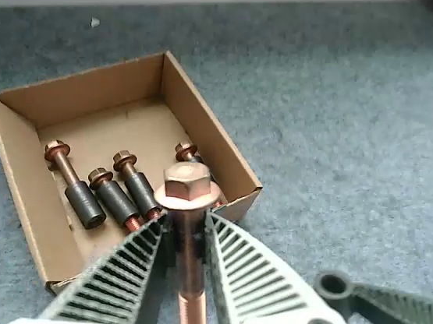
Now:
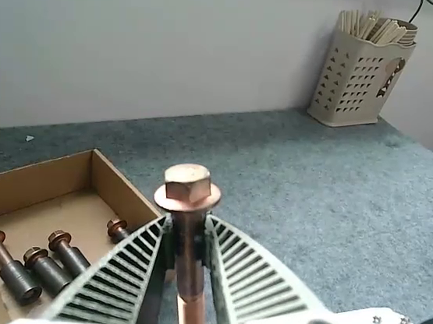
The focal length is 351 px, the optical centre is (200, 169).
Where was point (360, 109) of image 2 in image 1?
out of view
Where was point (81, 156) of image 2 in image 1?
[151, 61]
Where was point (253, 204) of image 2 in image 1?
[344, 136]
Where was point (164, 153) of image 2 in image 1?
[246, 56]
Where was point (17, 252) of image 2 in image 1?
[83, 167]
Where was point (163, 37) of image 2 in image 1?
out of view
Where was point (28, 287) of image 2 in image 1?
[93, 213]
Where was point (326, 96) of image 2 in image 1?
out of view
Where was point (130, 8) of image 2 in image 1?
out of view
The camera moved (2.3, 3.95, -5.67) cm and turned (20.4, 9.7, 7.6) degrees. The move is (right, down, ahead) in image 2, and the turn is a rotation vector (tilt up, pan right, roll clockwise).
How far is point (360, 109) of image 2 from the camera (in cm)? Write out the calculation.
Match in image 1: out of view, so can't triangulate
Estimated depth: about 64.6 cm
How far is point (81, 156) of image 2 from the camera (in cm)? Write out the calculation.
Match in image 1: (151, 61)
Lens distortion: small
With the camera's turn undone = (151, 61) rotated by (-20.4, -9.7, -7.6) degrees = (85, 199)
Disparity in y = 199 - 156 = 43 px
Pixels from centre = 199 - 169 = 30 px
Depth = (focal length * move down - pixels from centre * move ahead) / disparity = (351 * 3.95 - 30 * (-5.67)) / 43 = (1386.45 - (-170.1)) / 43 = 1556.55 / 43 = 36.2 cm
